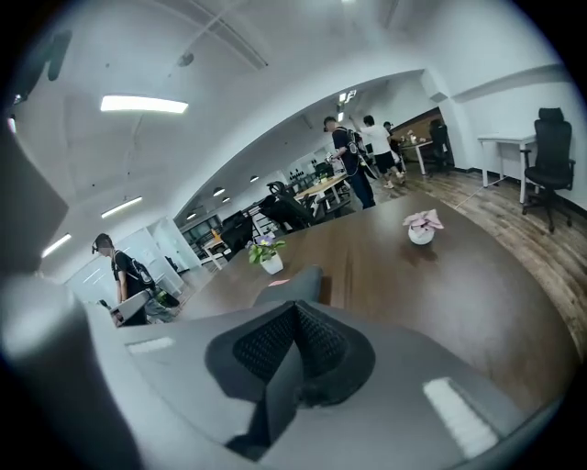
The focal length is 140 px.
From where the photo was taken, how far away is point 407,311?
17.8 centimetres

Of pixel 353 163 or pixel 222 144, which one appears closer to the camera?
pixel 353 163

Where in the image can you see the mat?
(292, 283)

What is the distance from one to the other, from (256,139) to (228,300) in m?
2.876

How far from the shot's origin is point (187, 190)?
3273 mm

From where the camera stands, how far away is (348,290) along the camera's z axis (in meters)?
0.287

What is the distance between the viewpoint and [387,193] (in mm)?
2570

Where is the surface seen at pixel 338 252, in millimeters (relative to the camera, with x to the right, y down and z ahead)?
(134, 68, 429)

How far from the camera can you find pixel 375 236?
407 millimetres

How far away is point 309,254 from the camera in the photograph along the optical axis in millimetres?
507

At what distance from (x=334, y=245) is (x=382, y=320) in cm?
31.0

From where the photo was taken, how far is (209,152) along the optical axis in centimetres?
262.3

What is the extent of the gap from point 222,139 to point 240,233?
2286 mm

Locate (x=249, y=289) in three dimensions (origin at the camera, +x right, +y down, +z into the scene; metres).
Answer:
(-0.183, 0.219, 0.483)

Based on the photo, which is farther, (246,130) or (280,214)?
(246,130)

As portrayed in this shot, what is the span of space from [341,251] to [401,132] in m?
4.723

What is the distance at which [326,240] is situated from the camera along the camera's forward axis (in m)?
0.537

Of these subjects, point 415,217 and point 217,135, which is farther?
point 217,135
